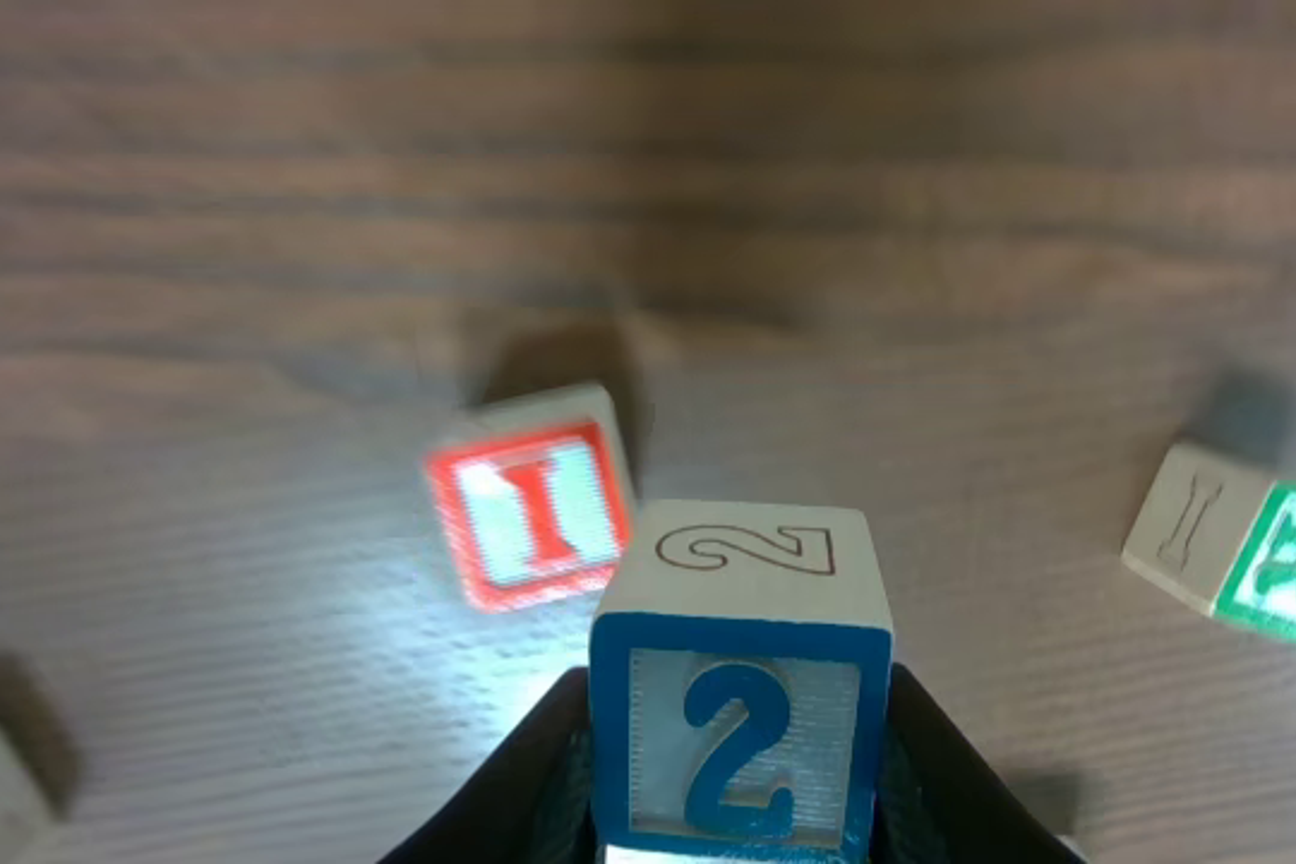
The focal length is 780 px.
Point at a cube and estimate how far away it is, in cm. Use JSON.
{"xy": [745, 613], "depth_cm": 7.7}
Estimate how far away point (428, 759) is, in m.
0.17
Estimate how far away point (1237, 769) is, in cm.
19.9
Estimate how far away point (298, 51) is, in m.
0.14
